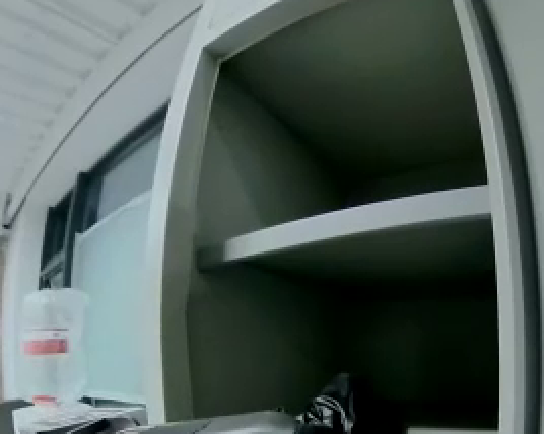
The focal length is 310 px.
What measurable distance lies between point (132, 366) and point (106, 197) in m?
1.45

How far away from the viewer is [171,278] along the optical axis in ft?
0.85

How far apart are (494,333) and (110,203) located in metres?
2.74

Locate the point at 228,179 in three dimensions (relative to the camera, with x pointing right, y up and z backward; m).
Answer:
(-0.048, 0.041, -0.366)

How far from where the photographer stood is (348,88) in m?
0.39

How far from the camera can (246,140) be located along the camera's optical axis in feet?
1.32

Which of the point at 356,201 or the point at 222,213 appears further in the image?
the point at 356,201

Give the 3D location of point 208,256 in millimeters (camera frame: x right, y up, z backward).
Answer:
(-61, -36, -306)

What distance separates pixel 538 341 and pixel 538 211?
5.9 cm

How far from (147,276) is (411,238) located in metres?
0.22

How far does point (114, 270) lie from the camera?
2.15 meters

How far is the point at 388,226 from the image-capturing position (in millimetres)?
203

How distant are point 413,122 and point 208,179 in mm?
294

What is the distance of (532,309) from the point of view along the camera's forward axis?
95mm

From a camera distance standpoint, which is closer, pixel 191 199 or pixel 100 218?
pixel 191 199

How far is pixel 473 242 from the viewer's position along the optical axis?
0.21 m

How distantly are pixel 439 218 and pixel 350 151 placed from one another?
363mm

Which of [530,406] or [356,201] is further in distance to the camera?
[356,201]

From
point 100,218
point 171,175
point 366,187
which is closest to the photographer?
point 171,175

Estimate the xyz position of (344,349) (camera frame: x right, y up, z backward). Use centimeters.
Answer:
(12.3, -23.7, -51.2)

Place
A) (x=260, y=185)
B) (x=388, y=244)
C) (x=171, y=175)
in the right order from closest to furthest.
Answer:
1. (x=388, y=244)
2. (x=171, y=175)
3. (x=260, y=185)

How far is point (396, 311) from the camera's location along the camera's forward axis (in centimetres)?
49.4

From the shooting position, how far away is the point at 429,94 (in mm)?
374
